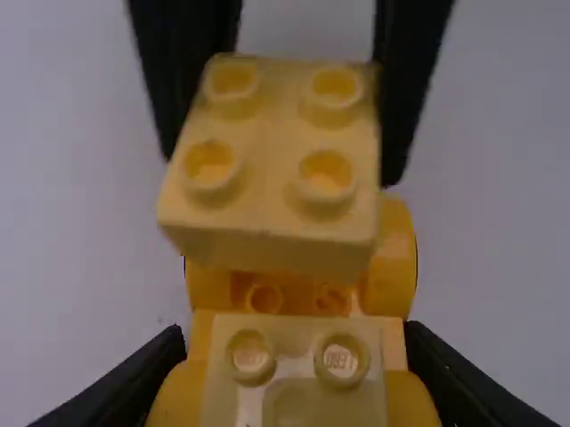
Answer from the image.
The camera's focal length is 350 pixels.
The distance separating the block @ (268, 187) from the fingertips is 2.3 in.
